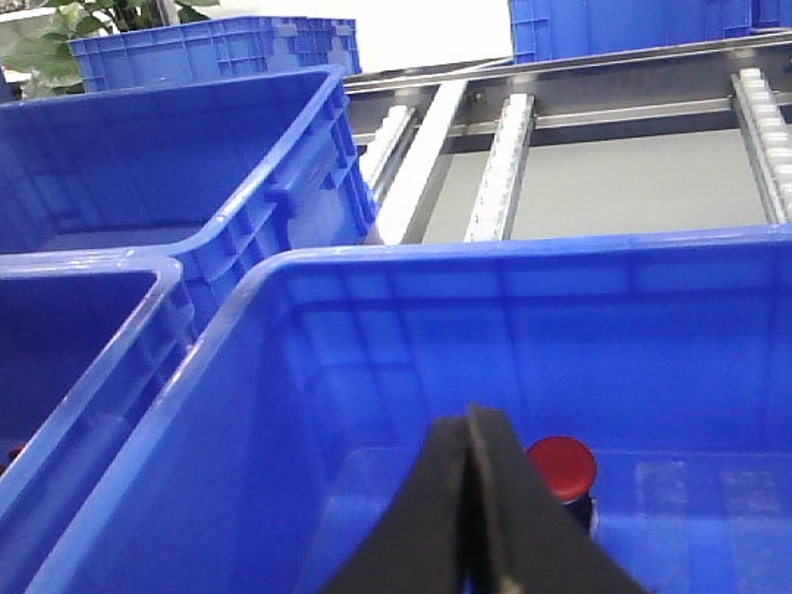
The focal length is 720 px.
gripper approach distance the red button located at (565, 462):
22.0 cm
end effector lateral offset to the red button located at (565, 462):
5.3 cm right
